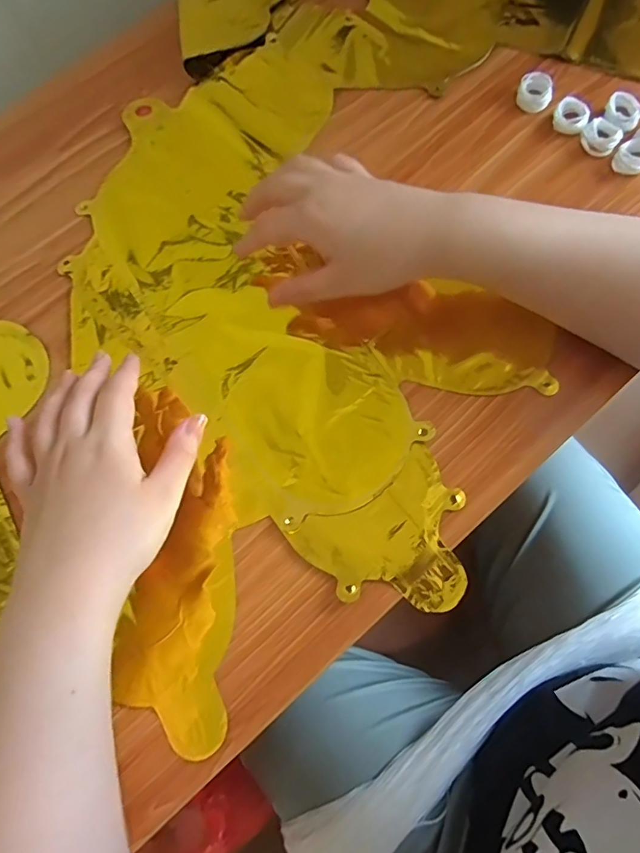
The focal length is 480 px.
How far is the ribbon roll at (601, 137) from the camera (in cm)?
39.8
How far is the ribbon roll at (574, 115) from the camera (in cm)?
40.5
